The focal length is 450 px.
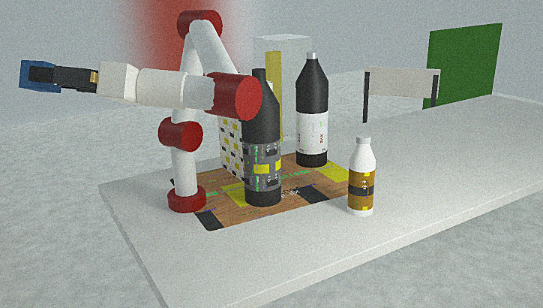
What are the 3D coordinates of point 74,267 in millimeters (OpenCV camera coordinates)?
(-1018, 588, 2265)

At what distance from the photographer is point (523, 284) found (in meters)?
2.094

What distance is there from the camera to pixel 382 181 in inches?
45.40

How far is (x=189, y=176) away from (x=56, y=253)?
177.5 centimetres

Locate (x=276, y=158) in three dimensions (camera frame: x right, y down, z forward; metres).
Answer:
(0.011, 0.009, 1.006)

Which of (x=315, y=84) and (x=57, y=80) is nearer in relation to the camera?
(x=57, y=80)

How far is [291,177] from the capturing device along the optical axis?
1186mm

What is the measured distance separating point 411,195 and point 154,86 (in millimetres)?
682

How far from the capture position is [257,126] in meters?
0.964

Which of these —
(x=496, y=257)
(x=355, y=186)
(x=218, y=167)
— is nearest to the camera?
(x=355, y=186)

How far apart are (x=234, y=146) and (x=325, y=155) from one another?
0.861 feet

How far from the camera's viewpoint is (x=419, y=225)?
37.19 inches

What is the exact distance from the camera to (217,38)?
2.791ft

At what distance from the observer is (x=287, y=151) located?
1373 mm

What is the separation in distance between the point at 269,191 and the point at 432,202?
37.5cm

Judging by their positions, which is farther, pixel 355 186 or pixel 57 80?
pixel 355 186

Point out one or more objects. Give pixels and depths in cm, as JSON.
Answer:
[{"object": "bottle", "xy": [262, 149], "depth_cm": 98.3}]

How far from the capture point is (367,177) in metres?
0.951
